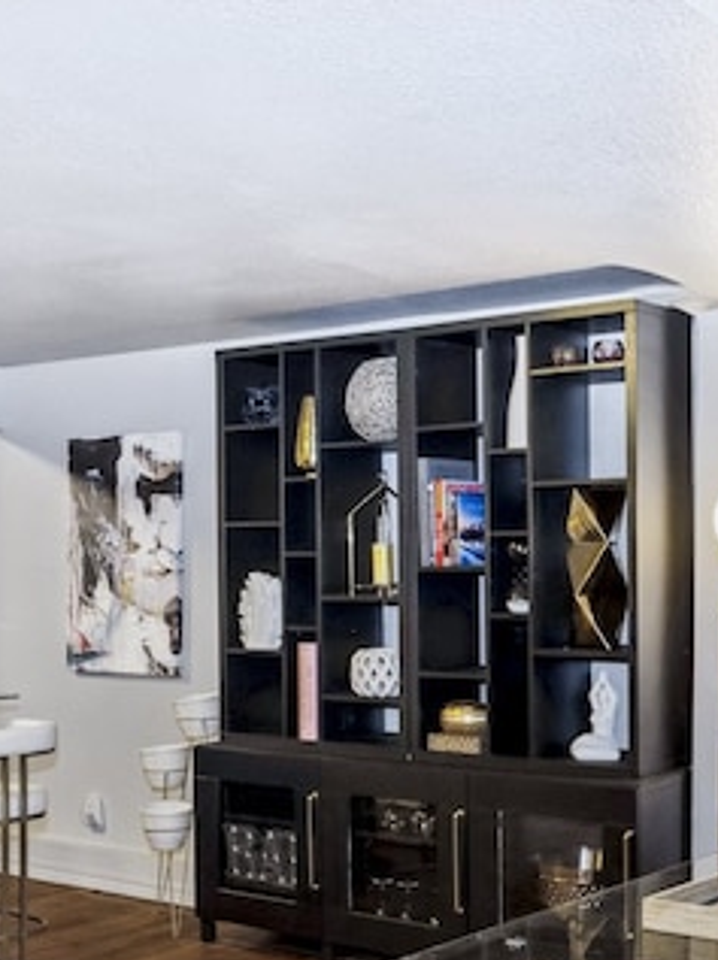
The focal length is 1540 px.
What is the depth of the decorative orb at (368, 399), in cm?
530.5
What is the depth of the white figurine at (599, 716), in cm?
491.8
